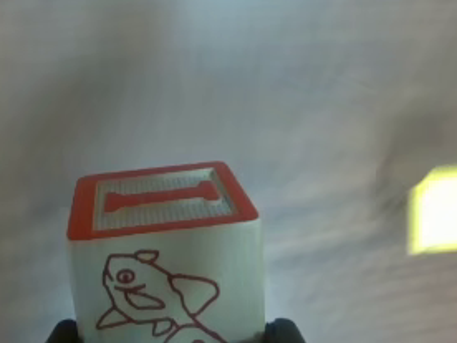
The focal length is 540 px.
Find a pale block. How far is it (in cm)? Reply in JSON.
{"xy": [166, 246], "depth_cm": 8.2}
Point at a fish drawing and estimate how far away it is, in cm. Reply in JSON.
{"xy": [161, 299], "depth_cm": 8.4}
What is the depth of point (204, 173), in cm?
10.4
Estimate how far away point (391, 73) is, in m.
0.20
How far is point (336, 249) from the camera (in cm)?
22.7
